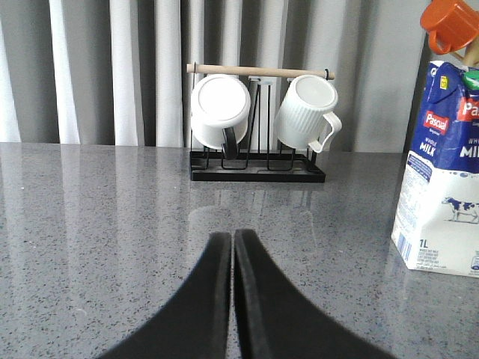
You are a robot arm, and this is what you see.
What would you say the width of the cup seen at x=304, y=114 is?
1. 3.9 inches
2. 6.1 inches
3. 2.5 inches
1.
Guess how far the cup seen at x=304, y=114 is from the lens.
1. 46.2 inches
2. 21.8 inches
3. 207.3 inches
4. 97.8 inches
2.
